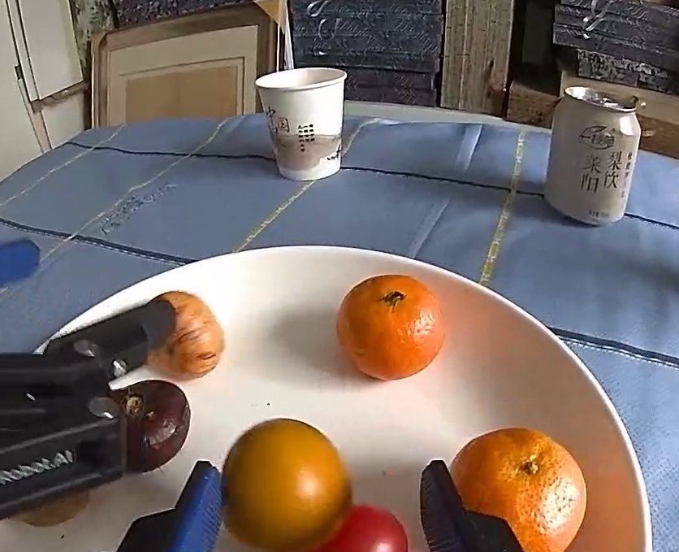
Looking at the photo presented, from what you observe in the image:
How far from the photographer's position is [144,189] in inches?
16.66

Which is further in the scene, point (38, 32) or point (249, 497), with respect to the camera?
point (38, 32)

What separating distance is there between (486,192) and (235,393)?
257 mm

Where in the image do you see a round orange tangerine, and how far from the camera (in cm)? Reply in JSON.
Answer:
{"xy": [390, 325], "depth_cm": 19.5}

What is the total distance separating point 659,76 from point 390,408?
114.2 cm

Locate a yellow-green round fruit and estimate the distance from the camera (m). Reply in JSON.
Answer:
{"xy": [286, 486], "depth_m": 0.113}

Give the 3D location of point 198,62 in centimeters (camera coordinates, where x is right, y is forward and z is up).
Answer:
(-36.7, 122.3, 58.3)

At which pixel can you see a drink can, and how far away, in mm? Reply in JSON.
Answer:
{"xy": [594, 154], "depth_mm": 301}

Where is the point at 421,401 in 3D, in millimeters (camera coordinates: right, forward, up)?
(35, 203, -52)

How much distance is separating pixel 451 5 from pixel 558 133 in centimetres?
92.8

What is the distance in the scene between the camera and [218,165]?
1.483 ft

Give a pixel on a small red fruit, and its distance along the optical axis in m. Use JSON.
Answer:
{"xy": [357, 551], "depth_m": 0.125}

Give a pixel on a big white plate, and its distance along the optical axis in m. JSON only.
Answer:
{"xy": [512, 369], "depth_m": 0.194}

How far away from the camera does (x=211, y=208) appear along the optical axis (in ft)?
1.245

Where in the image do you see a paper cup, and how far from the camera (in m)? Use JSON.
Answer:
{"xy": [302, 122], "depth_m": 0.377}

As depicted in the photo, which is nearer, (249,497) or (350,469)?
(249,497)

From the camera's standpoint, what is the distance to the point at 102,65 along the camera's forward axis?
4.342 feet

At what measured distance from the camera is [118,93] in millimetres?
1332

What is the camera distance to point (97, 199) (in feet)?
1.378

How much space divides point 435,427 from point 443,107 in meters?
1.155

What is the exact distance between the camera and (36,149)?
1295 millimetres

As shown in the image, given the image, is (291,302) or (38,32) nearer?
(291,302)

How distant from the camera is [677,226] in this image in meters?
0.333
